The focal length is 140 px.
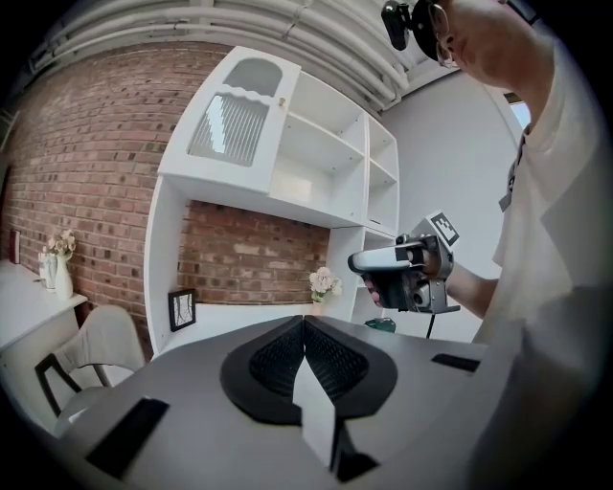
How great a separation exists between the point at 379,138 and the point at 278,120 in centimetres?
72.8

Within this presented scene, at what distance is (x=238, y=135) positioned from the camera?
1.087ft

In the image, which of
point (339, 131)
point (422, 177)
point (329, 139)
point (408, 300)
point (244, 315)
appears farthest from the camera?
point (422, 177)

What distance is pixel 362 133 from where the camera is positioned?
0.596 metres

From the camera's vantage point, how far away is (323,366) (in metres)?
0.078

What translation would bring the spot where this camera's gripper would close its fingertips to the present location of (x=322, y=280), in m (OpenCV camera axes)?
(0.067, 0.099, 0.483)

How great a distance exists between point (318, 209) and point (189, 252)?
57.5cm

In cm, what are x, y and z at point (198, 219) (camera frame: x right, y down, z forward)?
(-46.2, -11.0, 54.9)

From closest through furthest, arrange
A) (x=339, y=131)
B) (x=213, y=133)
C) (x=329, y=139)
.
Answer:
(x=213, y=133) < (x=329, y=139) < (x=339, y=131)

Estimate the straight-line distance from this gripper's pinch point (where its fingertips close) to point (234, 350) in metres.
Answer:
0.067

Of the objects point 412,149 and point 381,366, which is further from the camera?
point 412,149

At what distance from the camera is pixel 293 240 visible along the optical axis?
76.8cm

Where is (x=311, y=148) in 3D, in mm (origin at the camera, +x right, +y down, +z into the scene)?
(34, -432, 582)

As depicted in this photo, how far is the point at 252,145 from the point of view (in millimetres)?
348

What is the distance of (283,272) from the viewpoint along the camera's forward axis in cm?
75.2

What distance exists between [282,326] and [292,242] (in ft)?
2.237

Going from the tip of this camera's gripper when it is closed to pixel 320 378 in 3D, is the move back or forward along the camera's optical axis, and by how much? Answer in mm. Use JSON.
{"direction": "back", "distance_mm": 31}

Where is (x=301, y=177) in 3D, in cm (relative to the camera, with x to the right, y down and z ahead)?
(-1.6, -34.1, 69.5)

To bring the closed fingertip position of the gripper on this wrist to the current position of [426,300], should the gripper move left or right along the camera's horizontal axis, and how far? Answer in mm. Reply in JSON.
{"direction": "right", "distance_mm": 163}

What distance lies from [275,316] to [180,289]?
1.515ft

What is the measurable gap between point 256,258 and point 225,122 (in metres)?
0.562

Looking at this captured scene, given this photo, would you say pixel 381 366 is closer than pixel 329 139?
Yes

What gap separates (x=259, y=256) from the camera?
0.687m

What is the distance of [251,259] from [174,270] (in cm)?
33.3

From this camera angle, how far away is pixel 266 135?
35.3 cm

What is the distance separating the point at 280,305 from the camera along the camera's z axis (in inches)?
26.53

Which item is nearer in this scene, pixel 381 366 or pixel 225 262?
pixel 381 366
